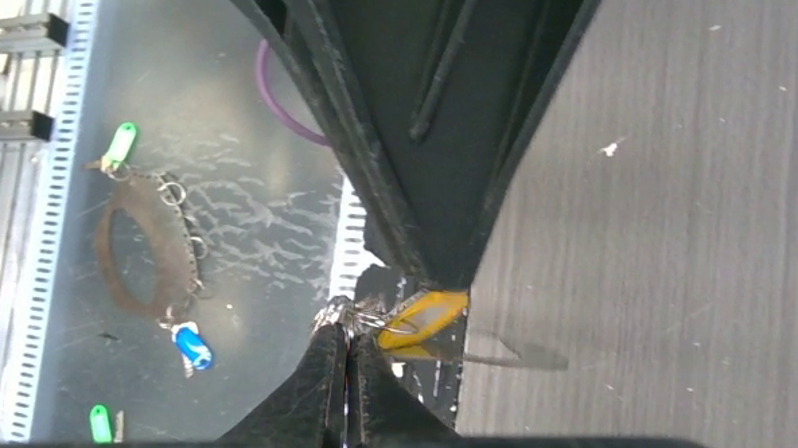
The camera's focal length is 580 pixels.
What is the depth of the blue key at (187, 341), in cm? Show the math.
Physical size ≈ 5.4 cm
Edges: (176, 327), (209, 368)
Size in the image = √((209 - 176)² + (368 - 327)²) = 53 px
Distance = focal length · physical size / size in the image = 580 · 5.4 / 53 = 59.1 cm
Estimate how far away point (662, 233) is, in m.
0.452
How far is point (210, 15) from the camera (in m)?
0.616
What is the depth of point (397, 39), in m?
0.113
